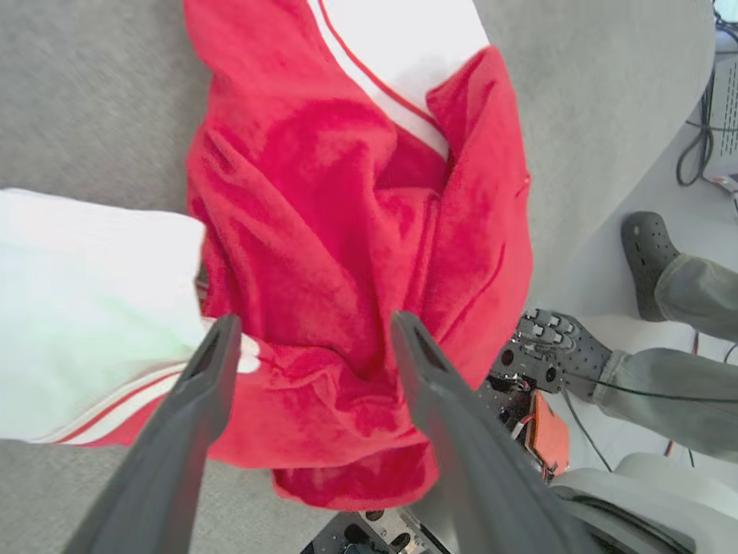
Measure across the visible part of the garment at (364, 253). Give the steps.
True size ≈ 15.1 cm
Opposite edges: (203, 256), (529, 251)
Size in pixels = √((529 − 203)² + (256 − 251)²) = 326 px
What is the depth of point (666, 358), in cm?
71.2
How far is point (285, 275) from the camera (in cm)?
15.7
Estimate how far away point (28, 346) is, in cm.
14.4
